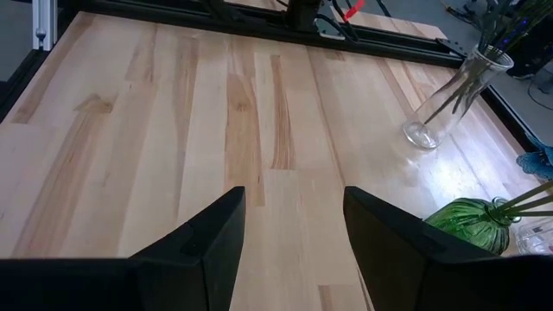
gripper to the green vase near column 469, row 218: go left or go right?
(a) left (b) right
b
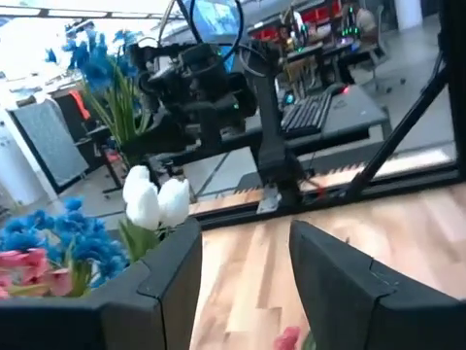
gripper to the white tulip bloom near column 173, row 197: go left or go right?
(a) right (b) left
b
